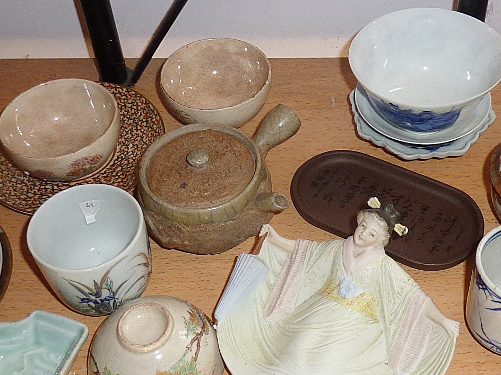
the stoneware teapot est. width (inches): 5
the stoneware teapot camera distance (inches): 26
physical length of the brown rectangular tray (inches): 6
